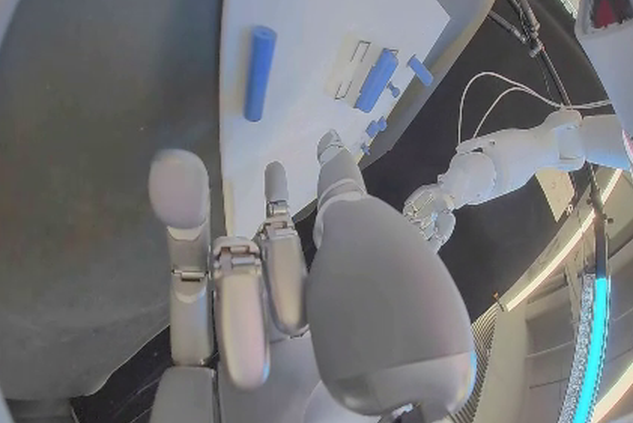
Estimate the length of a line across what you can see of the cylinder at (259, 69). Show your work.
True size ≈ 4.9 cm
Endpoints: (255, 121), (264, 25)
Apparent size = √((264 - 255)² + (121 - 25)²) = 96 px
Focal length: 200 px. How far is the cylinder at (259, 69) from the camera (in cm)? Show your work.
Distance from the camera = focal length · true size / apparent size = 200 · 4.9 / 96 = 10.2 cm
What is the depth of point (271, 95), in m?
0.141
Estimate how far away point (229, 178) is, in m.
0.174
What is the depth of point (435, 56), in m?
0.360
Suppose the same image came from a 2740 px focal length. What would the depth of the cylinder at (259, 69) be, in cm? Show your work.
Distance from the camera = focal length · true size / apparent size = 2740 · 4.9 / 96 = 139.9 cm
